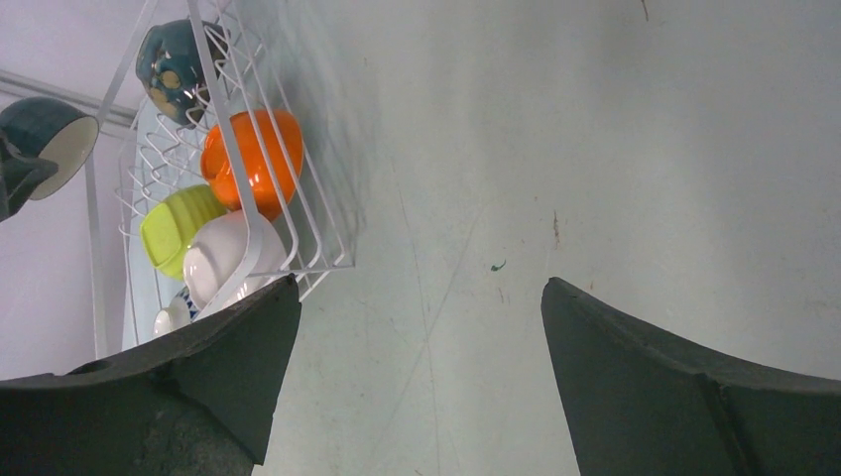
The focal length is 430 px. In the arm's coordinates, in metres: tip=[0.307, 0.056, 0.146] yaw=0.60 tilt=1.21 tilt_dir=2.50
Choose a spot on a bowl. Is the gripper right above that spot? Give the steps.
Bowl: pixel (217, 173)
Where the gripper would land: (571, 300)
Error right in the picture ~ -0.288 m
Error up in the picture ~ 0.121 m
Picture right, in the arm's axes = (cos(yaw), sin(yaw)) = (cos(0.60), sin(0.60)) = (0.825, 0.565)
Picture up, in the arm's axes = (-sin(yaw), cos(yaw)) = (-0.565, 0.825)
Move = error right * picture right + error up * picture up = -0.288 * (0.825, 0.565) + 0.121 * (-0.565, 0.825) = (-0.306, -0.063) m
Target = tip + move = (0.307, 0.056) + (-0.306, -0.063) = (0.001, -0.007) m
Distance to move = sqrt((-0.306)**2 + (-0.063)**2) = 0.312 m
Lined up (within 0.02 m)? 0.312 >= 0.02, so no
